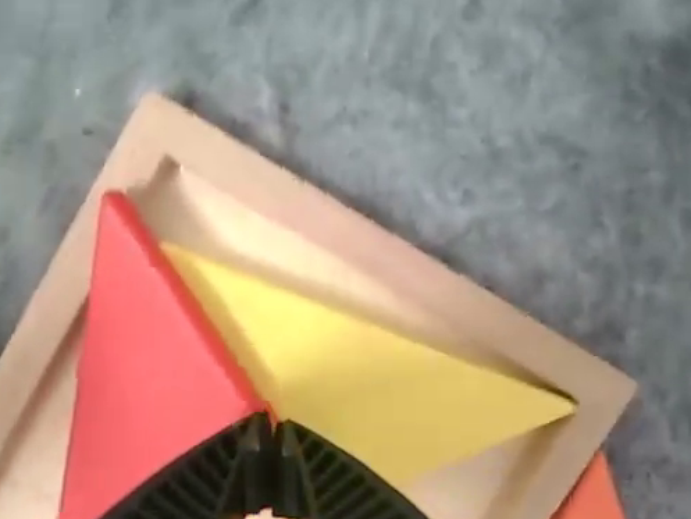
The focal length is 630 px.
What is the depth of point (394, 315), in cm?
13.6
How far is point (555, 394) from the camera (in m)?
0.14
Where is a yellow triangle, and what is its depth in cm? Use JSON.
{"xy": [410, 409], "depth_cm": 13.7}
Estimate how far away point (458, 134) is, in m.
0.14
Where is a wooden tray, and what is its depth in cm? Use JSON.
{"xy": [210, 195], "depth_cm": 13.6}
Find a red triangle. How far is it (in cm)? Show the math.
Pixel: (163, 386)
Endpoints: (77, 371), (257, 395)
Size in pixels = sqrt((257 - 77)^2 + (395 - 371)^2) = 182 px
Physical size ≈ 4.0 cm
Depth = focal length * physical size / size in pixels = 630 * 4.0 / 182 = 13.8 cm
